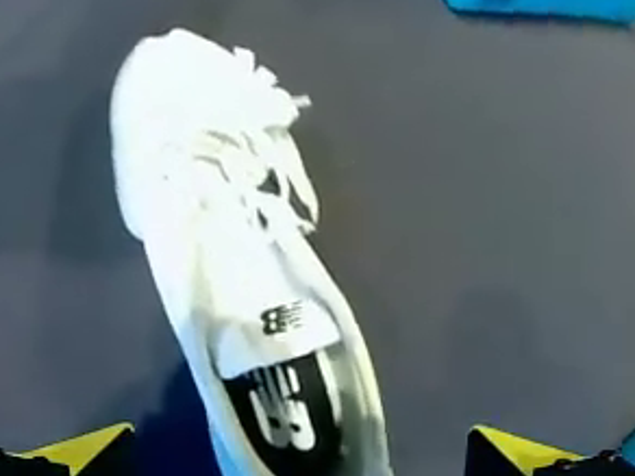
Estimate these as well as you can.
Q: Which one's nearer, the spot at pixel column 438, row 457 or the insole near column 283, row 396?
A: The insole near column 283, row 396.
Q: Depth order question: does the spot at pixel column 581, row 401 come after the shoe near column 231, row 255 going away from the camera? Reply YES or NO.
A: YES.
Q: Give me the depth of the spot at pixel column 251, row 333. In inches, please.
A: 6.9 inches.
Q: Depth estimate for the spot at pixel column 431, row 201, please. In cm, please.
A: 31.6 centimeters.
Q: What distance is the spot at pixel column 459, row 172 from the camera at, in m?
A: 0.326 meters.
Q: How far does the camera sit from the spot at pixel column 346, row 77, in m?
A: 0.325 meters.
